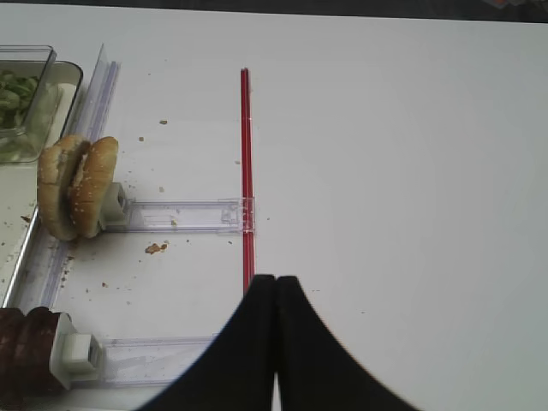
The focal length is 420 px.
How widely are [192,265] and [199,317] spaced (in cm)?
4.7

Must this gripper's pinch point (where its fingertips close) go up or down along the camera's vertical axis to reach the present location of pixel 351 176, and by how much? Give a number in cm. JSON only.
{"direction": "up", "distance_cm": 4.2}

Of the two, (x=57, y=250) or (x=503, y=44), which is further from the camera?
(x=503, y=44)

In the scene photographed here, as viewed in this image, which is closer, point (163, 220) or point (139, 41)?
point (163, 220)

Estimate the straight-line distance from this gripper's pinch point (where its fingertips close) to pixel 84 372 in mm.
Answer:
230

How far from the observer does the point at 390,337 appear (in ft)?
1.13

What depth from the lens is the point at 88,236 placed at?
338 millimetres

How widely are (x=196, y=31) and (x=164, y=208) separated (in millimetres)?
298

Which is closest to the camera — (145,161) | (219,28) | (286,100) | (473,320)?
(473,320)

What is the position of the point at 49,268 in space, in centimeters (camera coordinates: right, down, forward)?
(-19.1, 6.4, 35.5)

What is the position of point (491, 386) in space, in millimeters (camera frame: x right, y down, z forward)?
(168, 152, 330)

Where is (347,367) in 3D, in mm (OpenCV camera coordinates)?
(12, 30, 72)

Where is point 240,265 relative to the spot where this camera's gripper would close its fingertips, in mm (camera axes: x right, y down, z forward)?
(-32, 40, 248)

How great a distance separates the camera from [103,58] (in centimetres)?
52.4

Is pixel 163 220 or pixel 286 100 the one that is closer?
pixel 163 220

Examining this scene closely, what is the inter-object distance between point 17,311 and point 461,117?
0.49m

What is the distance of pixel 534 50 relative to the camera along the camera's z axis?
0.62 m

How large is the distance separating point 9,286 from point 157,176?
0.16 m

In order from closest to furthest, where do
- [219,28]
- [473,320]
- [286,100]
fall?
[473,320]
[286,100]
[219,28]

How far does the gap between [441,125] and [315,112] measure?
15.2cm

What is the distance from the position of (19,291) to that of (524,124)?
1.861ft

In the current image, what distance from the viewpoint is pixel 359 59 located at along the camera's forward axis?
57.3 cm

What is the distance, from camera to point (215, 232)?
1.275ft

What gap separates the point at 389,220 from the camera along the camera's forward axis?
0.41m

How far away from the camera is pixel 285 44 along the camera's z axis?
580 mm

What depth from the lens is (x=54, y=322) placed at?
0.27 metres

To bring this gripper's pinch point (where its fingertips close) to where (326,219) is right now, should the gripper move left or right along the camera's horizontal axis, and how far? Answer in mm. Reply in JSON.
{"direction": "right", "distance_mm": 50}
